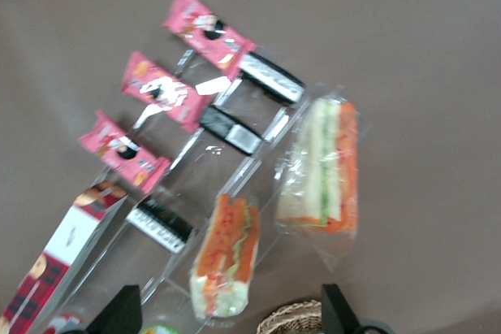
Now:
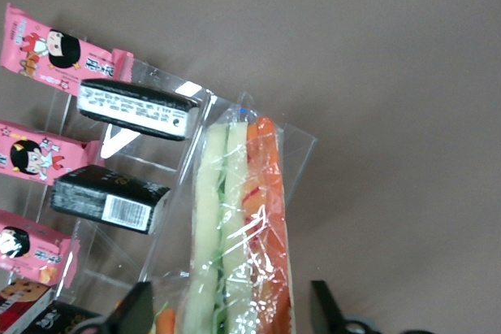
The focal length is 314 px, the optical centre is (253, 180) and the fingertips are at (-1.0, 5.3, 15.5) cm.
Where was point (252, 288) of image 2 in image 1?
[339, 181]
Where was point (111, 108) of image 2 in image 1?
[260, 73]
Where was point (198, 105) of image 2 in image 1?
[306, 86]
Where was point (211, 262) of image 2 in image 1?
[320, 161]
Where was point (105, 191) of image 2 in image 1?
[235, 121]
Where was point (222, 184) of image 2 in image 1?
[325, 129]
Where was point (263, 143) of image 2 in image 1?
[349, 115]
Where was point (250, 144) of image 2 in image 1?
[342, 114]
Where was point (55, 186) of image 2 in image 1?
[206, 110]
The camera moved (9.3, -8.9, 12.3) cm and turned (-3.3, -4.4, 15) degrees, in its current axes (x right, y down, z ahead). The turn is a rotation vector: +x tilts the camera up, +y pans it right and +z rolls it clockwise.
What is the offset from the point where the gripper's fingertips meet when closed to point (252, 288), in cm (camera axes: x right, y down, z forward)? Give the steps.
In image 1: (339, 181)
Lens distortion: small
With the camera's turn undone = (339, 181) rotated by (3.3, 4.4, -15) degrees = (360, 137)
Shift in y = 137 − 288 = -151 px
Pixels from centre = 137 − 180 = -43 px
Depth = (focal length × move down − pixels from centre × move ahead) ÷ shift = (314 × (-8.9) − (-43) × 12.3) ÷ (-151) = (-2794.6 − (-528.9)) ÷ (-151) = -2265.7 ÷ (-151) = 15.0 cm
Right of the camera = (x − centre x) × depth ÷ focal length = (252 − 253) × 15.0 ÷ 314 = 0.0 cm
Down from the camera = (y − centre y) × depth ÷ focal length = (288 − 180) × 15.0 ÷ 314 = 5.2 cm
From the fingertips = (right, down, depth) − fingertips = (0.0, 5.2, 15.0) − (-1.0, 5.3, 15.5) = (1.0, -0.1, -0.5) cm
Between the fingers? yes
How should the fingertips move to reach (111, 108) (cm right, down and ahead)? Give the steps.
In image 1: (260, 73)
Lens distortion: small
With the camera's turn undone = (260, 73) rotated by (3.3, 4.4, -15) degrees = (253, 51)
Shift in x = 253 − 111 = 142 px
Pixels from centre = 253 − 253 = 0 px
Depth = (focal length × move right − pixels from centre × move ahead) ÷ shift = (314 × 9.3 − 0 × 12.3) ÷ 142 = (2920.2 − 0) ÷ 142 = 2920.2 ÷ 142 = 20.6 cm
Right of the camera = (x − centre x) × depth ÷ focal length = (111 − 253) × 20.6 ÷ 314 = -9.3 cm
Down from the camera = (y − centre y) × depth ÷ focal length = (108 − 180) × 20.6 ÷ 314 = -4.7 cm
From the fingertips = (right, down, depth) − fingertips = (-9.3, -4.7, 20.6) − (-1.0, 5.3, 15.5) = (-8.3, -10.0, 5.1) cm
Between the fingers? no
